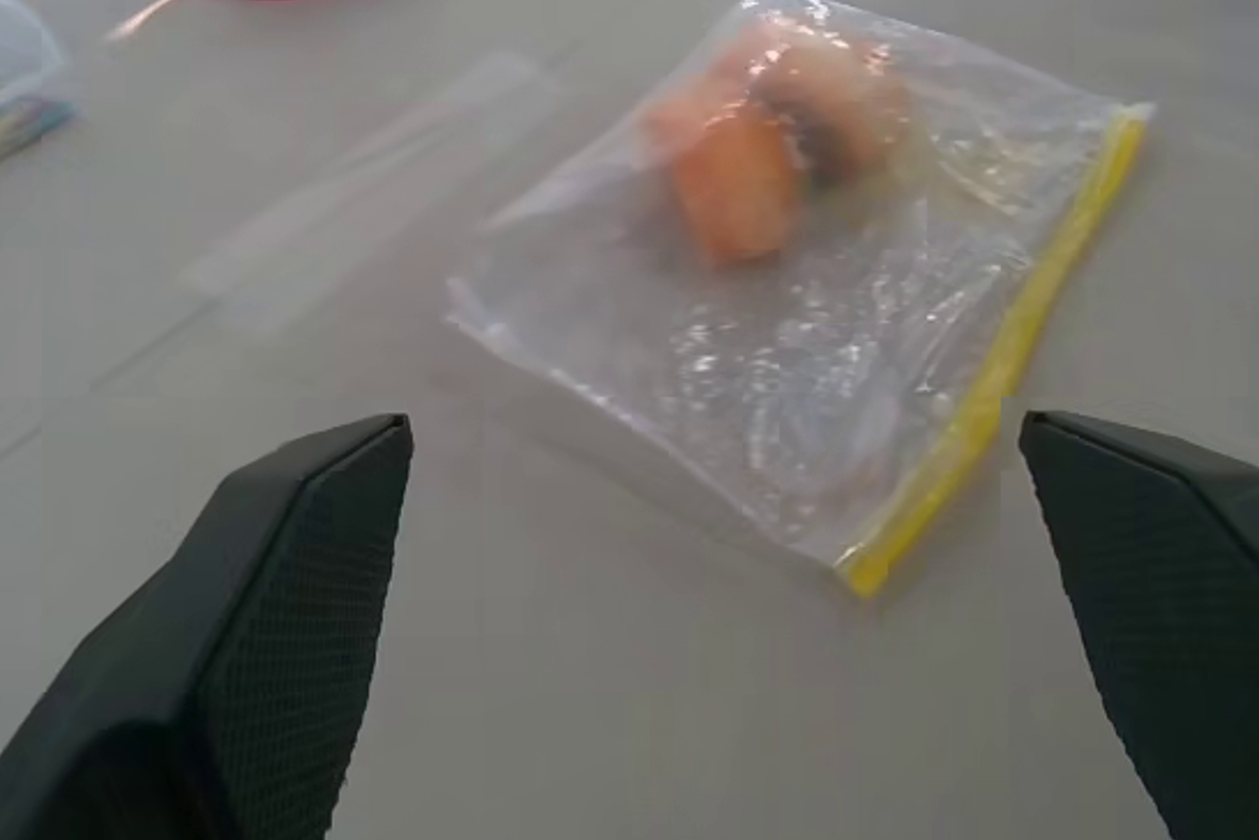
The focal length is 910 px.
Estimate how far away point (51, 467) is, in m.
0.260
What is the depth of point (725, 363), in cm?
24.6
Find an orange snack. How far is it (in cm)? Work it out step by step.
Location: (736, 181)
Endpoints: (677, 193), (784, 146)
Apparent size = √((784 − 677)² + (193 − 146)²) = 117 px
Actual size ≈ 3.8 cm
Depth = focal length × actual size / apparent size = 910 × 3.8 / 117 = 29.6 cm
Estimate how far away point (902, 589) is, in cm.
19.5
